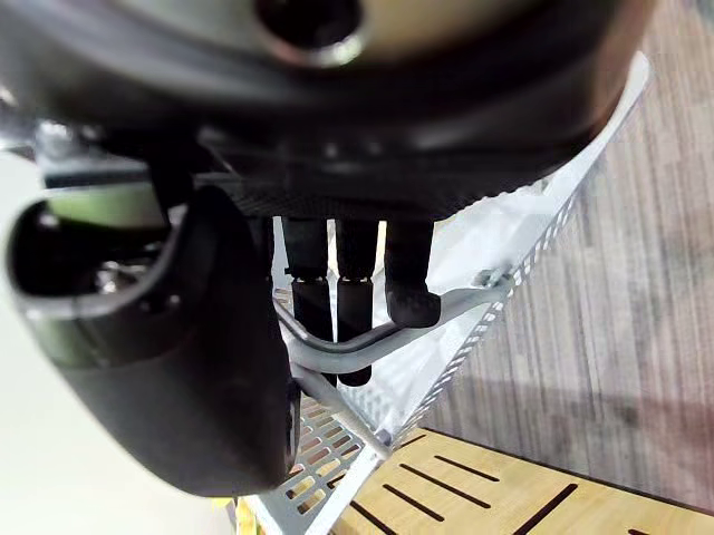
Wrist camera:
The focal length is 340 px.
Input: Estimate how far from the lens the spot at [329, 394] is. (Unit: cm) No need to be exact. Write numbers in words.
Output: eleven centimetres
Input: Estimate depth: the spot at [671, 99]. (Unit: cm) No need to be exact. Write numbers in words.
Output: sixty centimetres
Input: Order the spot at [606, 80] and the spot at [675, 318] by distance to the camera: which is closest?
Output: the spot at [606, 80]
Input: Which is nearer to us in this shot, the spot at [111, 369] or the spot at [687, 32]?
Output: the spot at [111, 369]
Input: please estimate depth for the spot at [52, 138]
(Unit: cm) No need to be exact. Write numbers in words.
Output: four centimetres
